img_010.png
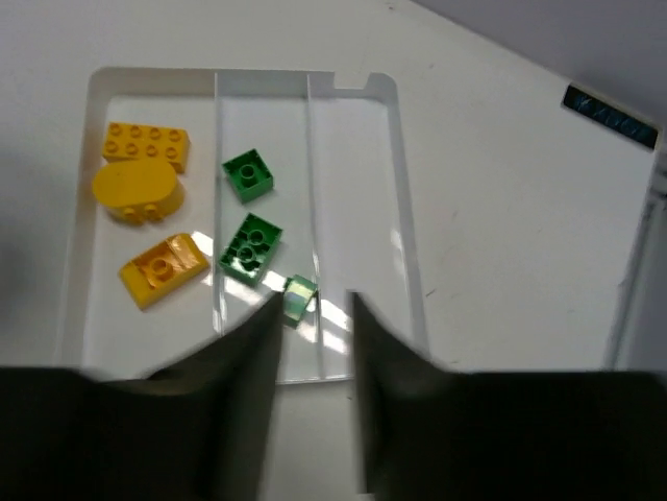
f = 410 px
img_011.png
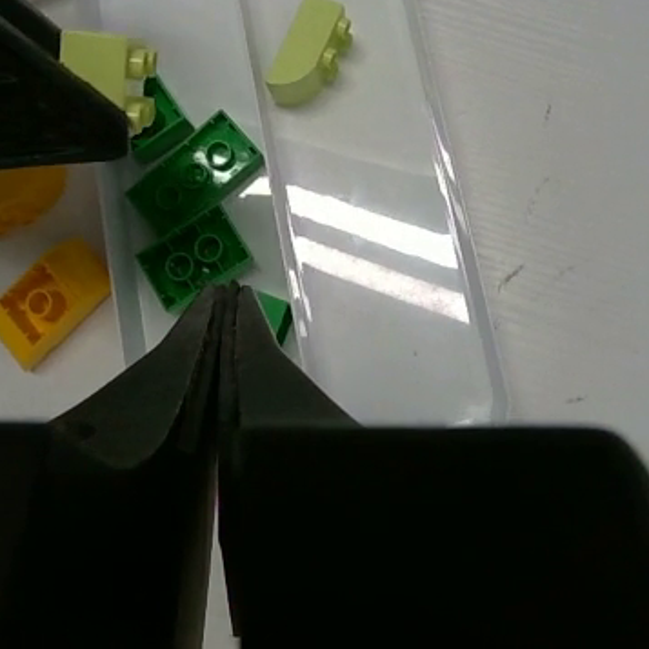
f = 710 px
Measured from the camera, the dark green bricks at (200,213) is thirty-three centimetres away.
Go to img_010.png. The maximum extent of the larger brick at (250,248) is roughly five centimetres.
